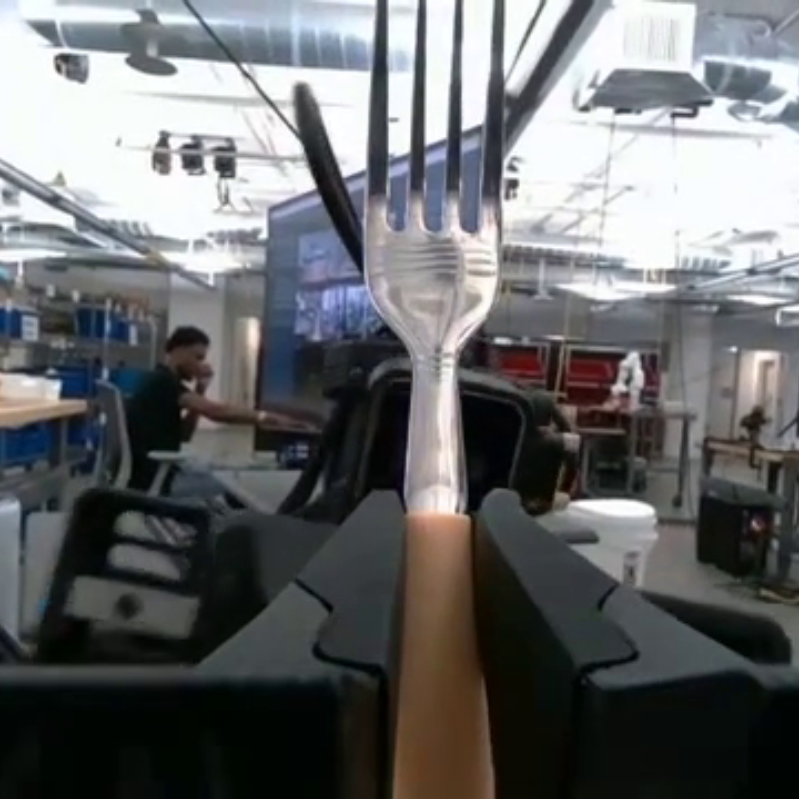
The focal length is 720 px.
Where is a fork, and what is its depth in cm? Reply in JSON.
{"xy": [433, 267], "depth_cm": 11.1}
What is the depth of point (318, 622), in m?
0.067
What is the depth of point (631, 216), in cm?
529.6
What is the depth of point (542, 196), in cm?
526.0
